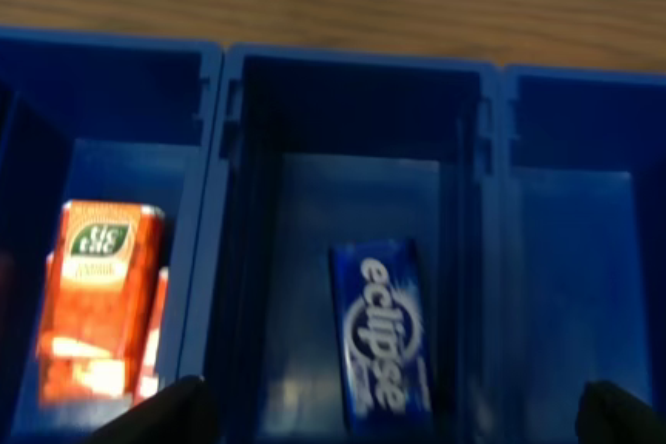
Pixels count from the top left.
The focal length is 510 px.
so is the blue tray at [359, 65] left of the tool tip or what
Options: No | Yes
Yes
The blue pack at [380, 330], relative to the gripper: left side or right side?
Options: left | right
left
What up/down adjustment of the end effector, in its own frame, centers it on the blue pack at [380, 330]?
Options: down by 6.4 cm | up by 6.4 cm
down by 6.4 cm
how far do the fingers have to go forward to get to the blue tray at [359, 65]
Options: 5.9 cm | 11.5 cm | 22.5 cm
11.5 cm
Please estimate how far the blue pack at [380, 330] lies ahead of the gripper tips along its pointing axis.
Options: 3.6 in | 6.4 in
3.6 in
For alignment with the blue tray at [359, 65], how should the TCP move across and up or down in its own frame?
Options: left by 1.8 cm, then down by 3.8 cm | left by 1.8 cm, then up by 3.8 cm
left by 1.8 cm, then up by 3.8 cm
